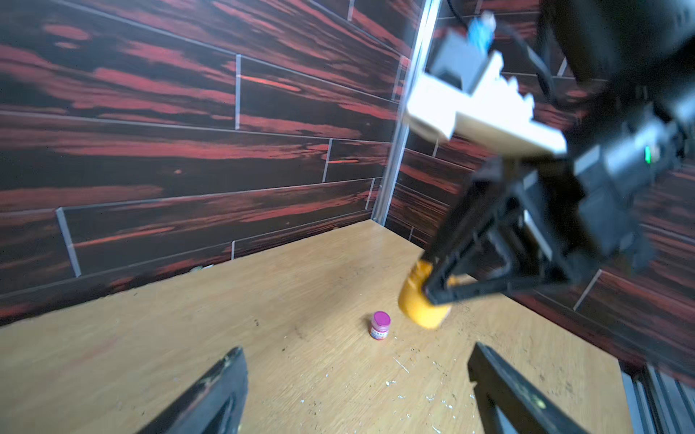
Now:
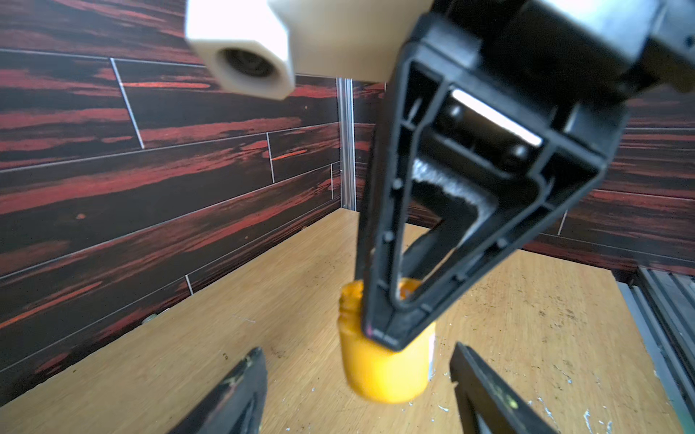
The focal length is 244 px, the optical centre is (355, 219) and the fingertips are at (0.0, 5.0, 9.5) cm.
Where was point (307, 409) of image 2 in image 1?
[320, 390]
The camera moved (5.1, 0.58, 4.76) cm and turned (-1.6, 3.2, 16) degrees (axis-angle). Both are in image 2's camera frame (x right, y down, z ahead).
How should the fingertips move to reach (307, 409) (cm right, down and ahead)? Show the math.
Same point in image 1: (320, 390)
Lens distortion: small, but non-square pixels can throw off triangulation
Estimated depth ≈ 28.8 cm
Right of the camera ≈ -5.8 cm
Down from the camera ≈ 21.1 cm
Offset = (right, down, depth) - fingertips = (-5.8, 21.1, 28.8) - (0.0, 5.0, 9.5) = (-5.8, 16.1, 19.3) cm
Between the fingers? no
